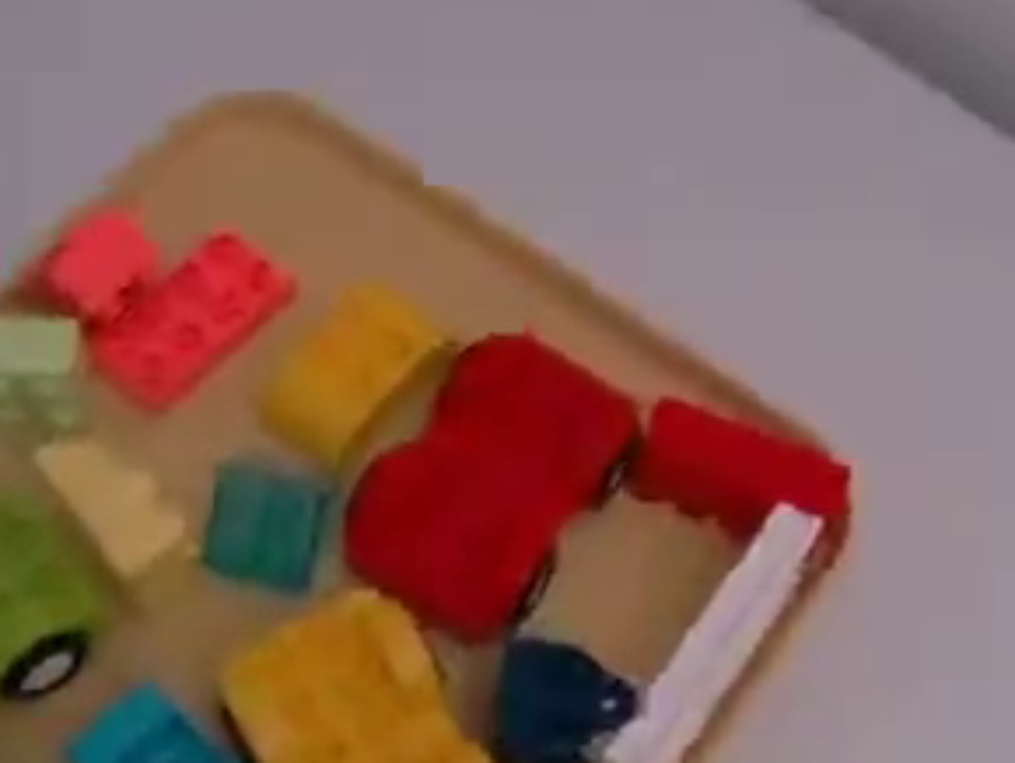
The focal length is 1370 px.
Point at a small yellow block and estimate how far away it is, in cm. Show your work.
Location: (348, 369)
Opposite edges: (285, 446), (411, 305)
Span in pixels = √((411 − 285)² + (446 − 305)²) = 189 px
True span ≈ 6.1 cm
Distance from the camera = focal length × true span ÷ span in pixels = 1370 × 6.1 ÷ 189 = 44.2 cm
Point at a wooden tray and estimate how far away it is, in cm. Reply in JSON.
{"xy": [621, 586], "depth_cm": 43.2}
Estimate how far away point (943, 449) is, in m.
0.469
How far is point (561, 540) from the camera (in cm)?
42.9
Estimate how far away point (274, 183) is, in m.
0.468
